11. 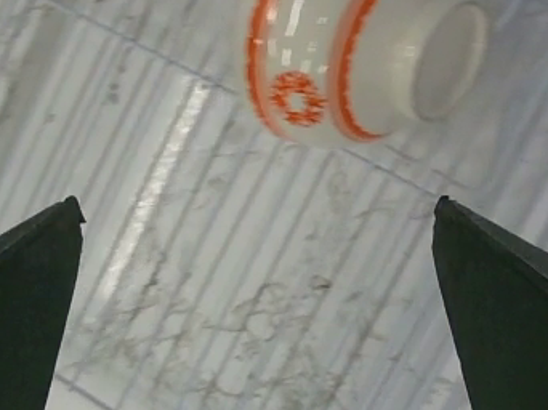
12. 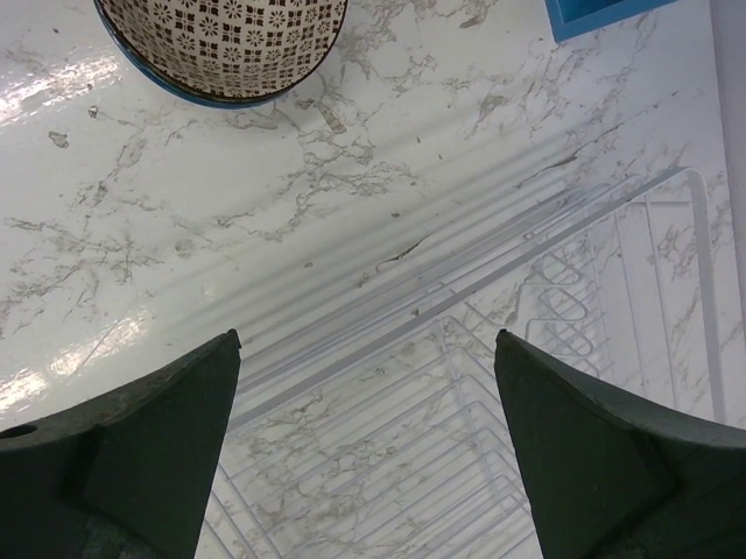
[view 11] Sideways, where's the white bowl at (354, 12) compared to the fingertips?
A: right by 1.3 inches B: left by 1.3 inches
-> A
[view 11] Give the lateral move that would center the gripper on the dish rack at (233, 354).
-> left by 0.6 inches
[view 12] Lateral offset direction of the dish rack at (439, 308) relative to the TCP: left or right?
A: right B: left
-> A
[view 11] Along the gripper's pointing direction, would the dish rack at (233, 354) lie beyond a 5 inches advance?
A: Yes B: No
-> B
